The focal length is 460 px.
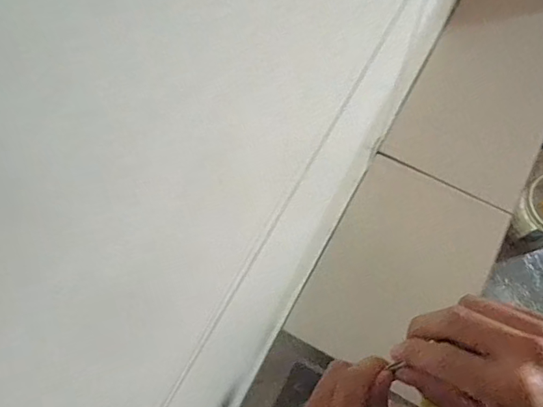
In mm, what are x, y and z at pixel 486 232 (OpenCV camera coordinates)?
(206, 27, 421)

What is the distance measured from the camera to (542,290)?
1298 mm

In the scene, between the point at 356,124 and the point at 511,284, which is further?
the point at 511,284

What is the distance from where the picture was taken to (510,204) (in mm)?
439

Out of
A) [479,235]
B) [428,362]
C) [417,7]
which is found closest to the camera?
[428,362]

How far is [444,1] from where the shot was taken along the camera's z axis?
465 mm

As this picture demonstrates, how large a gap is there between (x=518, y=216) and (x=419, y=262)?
95.8 cm

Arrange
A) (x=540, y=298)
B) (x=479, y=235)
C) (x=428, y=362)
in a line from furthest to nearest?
1. (x=540, y=298)
2. (x=479, y=235)
3. (x=428, y=362)

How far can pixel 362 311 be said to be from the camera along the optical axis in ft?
1.423

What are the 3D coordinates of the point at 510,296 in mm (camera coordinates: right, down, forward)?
(700, 271, 1286)

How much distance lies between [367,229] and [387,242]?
0.024 meters

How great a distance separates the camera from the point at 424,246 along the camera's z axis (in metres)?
0.435

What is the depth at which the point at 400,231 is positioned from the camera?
0.445 metres

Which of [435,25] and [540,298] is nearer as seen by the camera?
[435,25]

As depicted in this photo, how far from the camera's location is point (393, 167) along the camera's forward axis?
45.6 centimetres

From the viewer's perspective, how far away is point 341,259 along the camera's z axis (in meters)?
0.452

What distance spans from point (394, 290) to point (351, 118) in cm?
18.2

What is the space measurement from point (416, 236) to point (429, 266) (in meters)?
0.031

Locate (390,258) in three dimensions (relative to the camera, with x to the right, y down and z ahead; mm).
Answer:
(119, 54, 444)

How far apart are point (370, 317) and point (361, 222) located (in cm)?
9.4

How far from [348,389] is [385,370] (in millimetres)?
30

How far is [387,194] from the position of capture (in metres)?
0.454

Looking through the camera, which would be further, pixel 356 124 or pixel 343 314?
pixel 356 124
